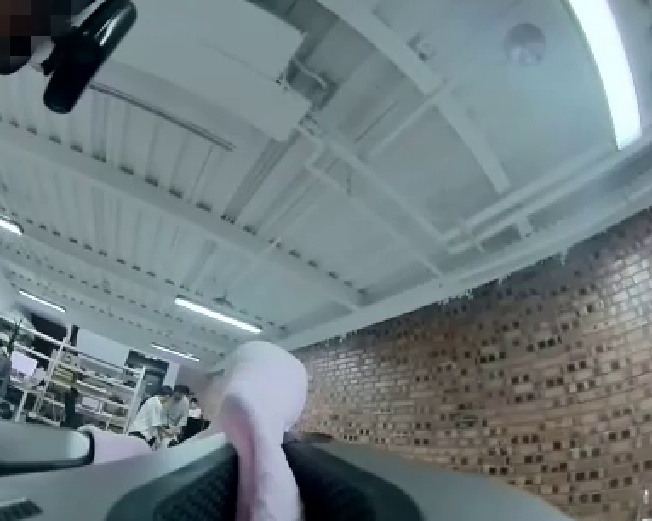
The range from the camera to the spot at pixel x=252, y=291 is 319 cm.
Of the spot at pixel x=79, y=211 and the spot at pixel x=53, y=372, the shallower in depth is the spot at pixel x=79, y=211.
The spot at pixel x=468, y=445 has a depth from the camera of 138 cm.
The depth of the spot at pixel x=171, y=101 is 107 cm.
From where the picture was taken, the spot at pixel x=232, y=274 is about 294 cm away.
Relative to the camera, the spot at pixel x=472, y=230 sits at a depth of 176 cm.
